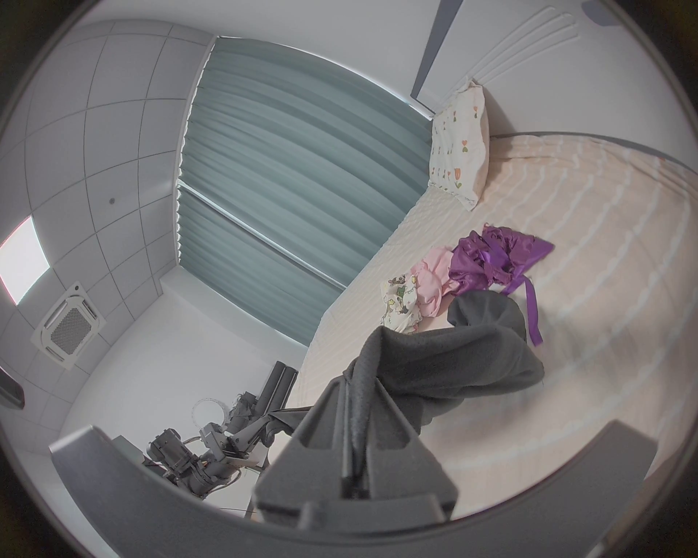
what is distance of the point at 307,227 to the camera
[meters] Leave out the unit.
1.84
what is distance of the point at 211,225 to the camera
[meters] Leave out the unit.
2.04
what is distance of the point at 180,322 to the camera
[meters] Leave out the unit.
2.31
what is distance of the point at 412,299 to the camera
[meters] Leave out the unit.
0.47
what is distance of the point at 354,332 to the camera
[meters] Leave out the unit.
0.95
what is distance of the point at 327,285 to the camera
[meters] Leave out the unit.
2.22
